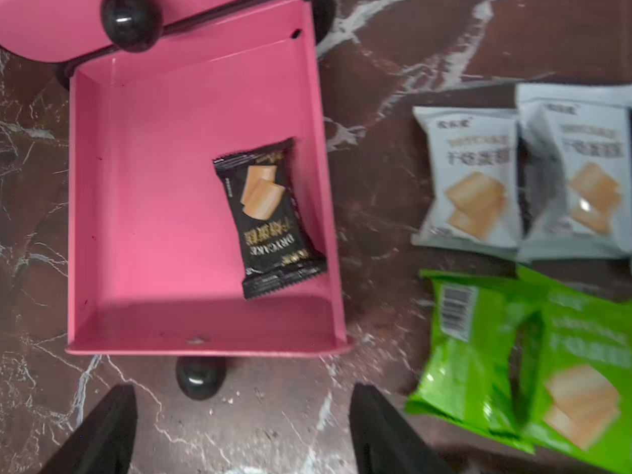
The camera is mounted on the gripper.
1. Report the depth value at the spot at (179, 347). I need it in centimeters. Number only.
18.8
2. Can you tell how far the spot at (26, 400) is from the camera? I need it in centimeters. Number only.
23.4
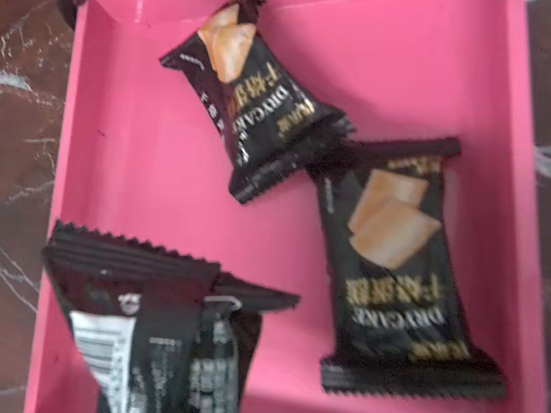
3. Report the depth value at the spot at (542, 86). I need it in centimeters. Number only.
20.7
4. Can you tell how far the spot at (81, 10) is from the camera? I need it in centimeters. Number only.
20.3
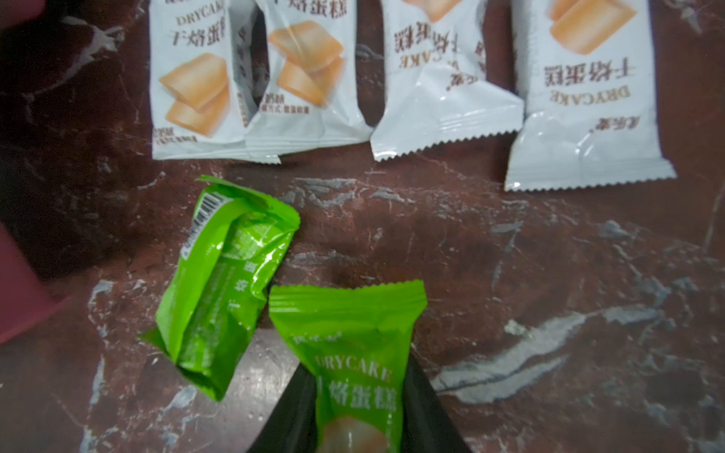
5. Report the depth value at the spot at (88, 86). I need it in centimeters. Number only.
13.0
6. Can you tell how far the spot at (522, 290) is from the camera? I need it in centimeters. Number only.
10.7
